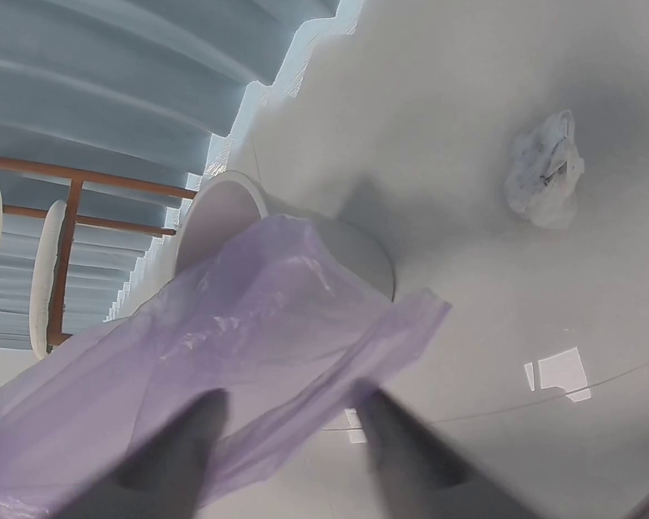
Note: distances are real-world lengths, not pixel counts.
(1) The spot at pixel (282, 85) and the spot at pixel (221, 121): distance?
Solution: approx. 18.5 cm
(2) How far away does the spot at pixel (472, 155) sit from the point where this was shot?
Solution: approx. 33.9 cm
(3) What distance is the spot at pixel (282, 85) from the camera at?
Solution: approx. 63.1 cm
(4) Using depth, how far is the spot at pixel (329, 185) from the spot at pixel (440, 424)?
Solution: approx. 40.7 cm
